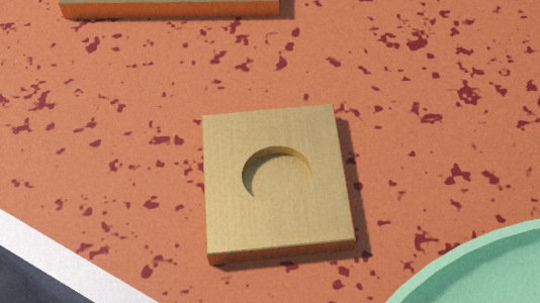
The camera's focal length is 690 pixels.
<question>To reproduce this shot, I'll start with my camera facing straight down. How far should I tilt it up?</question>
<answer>approx. 37 degrees</answer>
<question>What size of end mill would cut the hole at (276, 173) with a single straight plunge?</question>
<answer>approx. 0.029 meters</answer>
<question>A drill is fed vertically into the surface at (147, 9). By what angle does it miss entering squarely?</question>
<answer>approx. 90 degrees</answer>
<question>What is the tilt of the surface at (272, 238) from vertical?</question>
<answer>approx. 90 degrees</answer>
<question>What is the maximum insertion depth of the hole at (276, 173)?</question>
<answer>approx. 0.005 meters</answer>
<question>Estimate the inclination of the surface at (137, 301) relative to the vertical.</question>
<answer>approx. 90 degrees</answer>
